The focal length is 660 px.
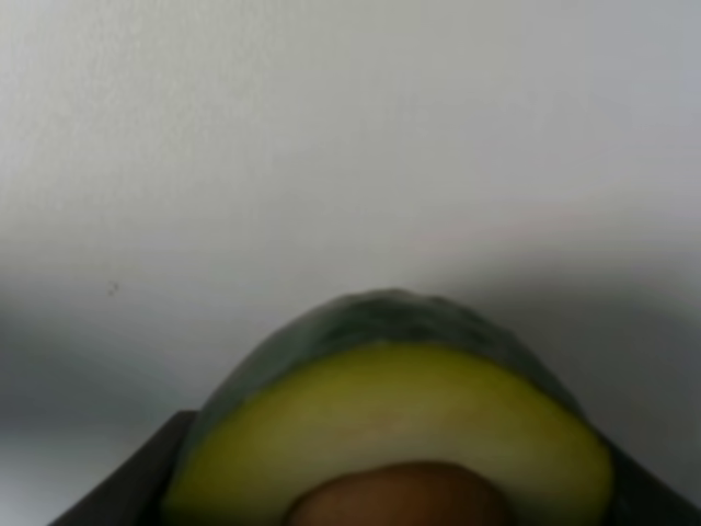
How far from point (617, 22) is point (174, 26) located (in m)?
0.07

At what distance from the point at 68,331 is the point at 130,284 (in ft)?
0.06

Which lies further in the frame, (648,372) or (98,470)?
(648,372)

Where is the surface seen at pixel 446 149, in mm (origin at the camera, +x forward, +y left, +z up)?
(112, -17, 20)

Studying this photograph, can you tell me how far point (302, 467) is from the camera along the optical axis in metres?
0.08

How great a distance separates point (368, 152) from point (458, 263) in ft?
0.09

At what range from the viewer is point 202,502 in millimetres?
86

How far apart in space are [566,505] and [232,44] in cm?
8.5

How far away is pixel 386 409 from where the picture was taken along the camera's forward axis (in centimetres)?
8.2

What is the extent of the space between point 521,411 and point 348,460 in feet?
0.07

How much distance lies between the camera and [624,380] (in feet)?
0.42

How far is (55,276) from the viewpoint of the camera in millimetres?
131

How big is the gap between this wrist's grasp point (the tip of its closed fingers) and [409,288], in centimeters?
2.8

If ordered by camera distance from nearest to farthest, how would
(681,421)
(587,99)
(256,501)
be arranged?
(256,501), (587,99), (681,421)

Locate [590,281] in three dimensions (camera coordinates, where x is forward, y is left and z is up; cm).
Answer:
(11.9, -4.4, -0.2)

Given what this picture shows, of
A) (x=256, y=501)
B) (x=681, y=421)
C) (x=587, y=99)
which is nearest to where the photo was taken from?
(x=256, y=501)

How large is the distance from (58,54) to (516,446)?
0.309 feet

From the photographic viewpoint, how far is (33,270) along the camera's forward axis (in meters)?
0.13

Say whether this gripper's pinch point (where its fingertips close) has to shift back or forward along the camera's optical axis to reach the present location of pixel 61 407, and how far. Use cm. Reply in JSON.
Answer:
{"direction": "forward", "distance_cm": 2.7}

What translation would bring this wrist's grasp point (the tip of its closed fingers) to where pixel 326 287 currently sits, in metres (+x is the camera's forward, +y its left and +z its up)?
(0.006, 0.009, 0.027)

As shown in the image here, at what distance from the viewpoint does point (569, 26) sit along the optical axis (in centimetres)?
10.2

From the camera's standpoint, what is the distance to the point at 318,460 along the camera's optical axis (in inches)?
3.28

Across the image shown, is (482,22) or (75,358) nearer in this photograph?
(482,22)

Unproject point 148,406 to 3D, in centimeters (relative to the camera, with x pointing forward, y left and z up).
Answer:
(14.3, 4.3, -3.0)

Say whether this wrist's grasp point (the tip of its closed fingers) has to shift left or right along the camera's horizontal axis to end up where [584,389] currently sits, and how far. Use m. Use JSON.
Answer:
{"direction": "right", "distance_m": 0.041}

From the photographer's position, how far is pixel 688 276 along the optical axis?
4.60 inches

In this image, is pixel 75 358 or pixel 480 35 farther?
pixel 75 358
